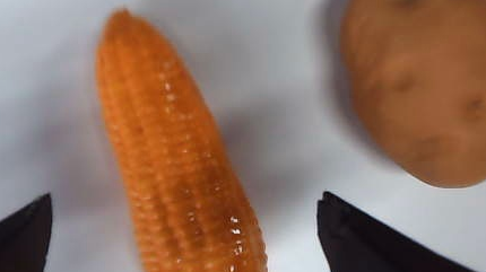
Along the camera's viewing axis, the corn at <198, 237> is 18.7 cm out.
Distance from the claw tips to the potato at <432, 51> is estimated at 12.0 cm.
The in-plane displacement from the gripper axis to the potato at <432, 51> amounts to 9.2 cm right and 2.4 cm up.
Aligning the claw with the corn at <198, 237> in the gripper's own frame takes 0.5 cm right and 3.8 cm down.
